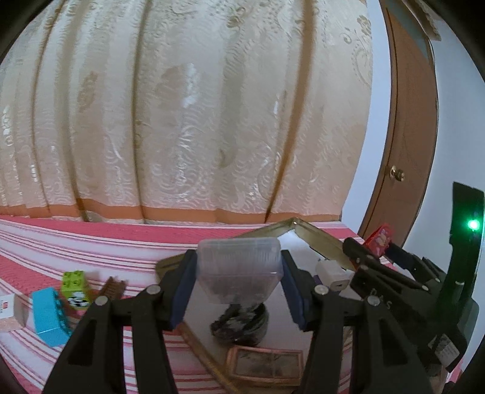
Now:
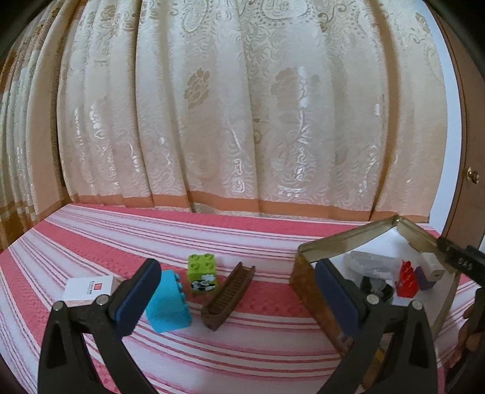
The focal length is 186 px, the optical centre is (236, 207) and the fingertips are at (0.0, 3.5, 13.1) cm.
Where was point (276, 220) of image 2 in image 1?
[158, 227]
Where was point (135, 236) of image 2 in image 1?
[32, 250]
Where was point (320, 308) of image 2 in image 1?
[183, 327]
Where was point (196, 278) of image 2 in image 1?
[70, 295]
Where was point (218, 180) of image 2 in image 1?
[101, 188]
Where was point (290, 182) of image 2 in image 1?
[169, 187]
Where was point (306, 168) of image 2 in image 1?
[185, 173]
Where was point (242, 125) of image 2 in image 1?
[120, 130]
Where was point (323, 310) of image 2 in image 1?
[186, 330]
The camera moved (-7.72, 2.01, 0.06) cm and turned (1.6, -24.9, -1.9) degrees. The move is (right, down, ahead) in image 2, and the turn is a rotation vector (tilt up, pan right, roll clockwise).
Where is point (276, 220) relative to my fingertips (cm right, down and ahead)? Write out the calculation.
In image 1: (158, 227)
Lens distortion: too large to triangulate
Depth by eye ~ 37.2 cm
Right of the camera = (x - centre x) * depth / focal length = (276 - 236) * 37.2 / 186 = 8.0 cm
Down from the camera = (y - centre y) * depth / focal length = (220 - 207) * 37.2 / 186 = 2.6 cm
Offset = (right, down, depth) - fingertips = (8.0, 2.6, 37.2) - (0.0, 3.5, 13.1) = (8.0, -0.9, 24.1) cm
Between the fingers? no
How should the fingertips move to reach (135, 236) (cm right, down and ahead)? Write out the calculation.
In image 1: (32, 250)
Lens distortion: too large to triangulate
Depth by eye ~ 30.7 cm
Right of the camera ~ -19.1 cm
Down from the camera ~ 5.4 cm
Offset = (right, down, depth) - fingertips = (-19.1, 5.4, 30.7) - (0.0, 3.5, 13.1) = (-19.1, 1.9, 17.6) cm
Between the fingers? no
